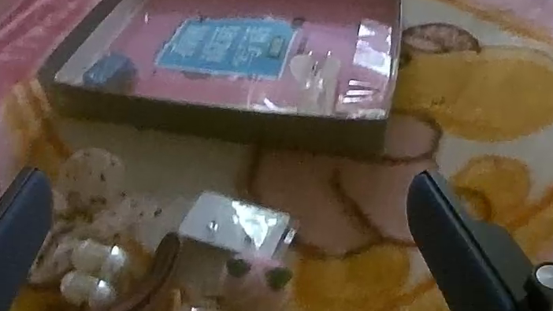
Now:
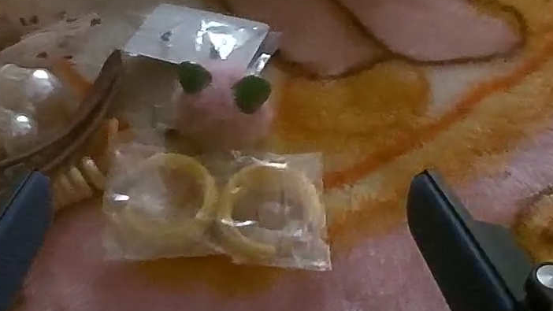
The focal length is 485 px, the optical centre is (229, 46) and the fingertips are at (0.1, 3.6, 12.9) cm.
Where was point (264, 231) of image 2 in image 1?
out of view
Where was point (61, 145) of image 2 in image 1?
[137, 307]
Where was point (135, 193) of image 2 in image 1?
out of view
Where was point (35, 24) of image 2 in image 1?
[103, 204]
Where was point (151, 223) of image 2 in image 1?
out of view
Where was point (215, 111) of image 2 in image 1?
[253, 291]
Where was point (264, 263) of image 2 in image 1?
out of view
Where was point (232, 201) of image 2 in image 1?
out of view
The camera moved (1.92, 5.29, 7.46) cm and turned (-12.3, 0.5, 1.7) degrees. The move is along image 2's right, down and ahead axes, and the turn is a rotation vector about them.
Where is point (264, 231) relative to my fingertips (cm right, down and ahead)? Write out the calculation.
Same point in image 1: out of view, so can't triangulate
Depth ≈ 15.8 cm
Right of the camera ≈ 1.2 cm
Down from the camera ≈ 6.4 cm
From the fingertips = (right, down, depth) − fingertips = (1.2, 6.4, 15.8) − (0.1, 3.6, 12.9) = (1.1, 2.8, 2.9) cm
Is that point where the fingertips would close? no
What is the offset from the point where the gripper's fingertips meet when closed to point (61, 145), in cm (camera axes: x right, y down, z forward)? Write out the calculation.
Same point in image 1: (137, 307)
Lens distortion: large, but it has little effect on this depth
Corrected for the turn = (137, 307) rotated by (12.3, -0.5, -1.7) degrees = (146, 188)
Parallax in x = 146 − 61 = 85 px
Pixels from centre = 146 − 229 = -83 px
Depth = (focal length × move right − pixels from centre × move ahead) / parallax = (485 × 1.92 − (-83) × 7.46) / 85 = (931.2 − (-619.18)) / 85 = 1550.38 / 85 = 18.2 cm
Right of the camera ≈ -6.7 cm
Down from the camera ≈ 4.0 cm
From the fingertips = (right, down, depth) − fingertips = (-6.7, 4.0, 18.2) − (0.1, 3.6, 12.9) = (-6.8, 0.4, 5.3) cm
Is that point where the fingertips would close? no
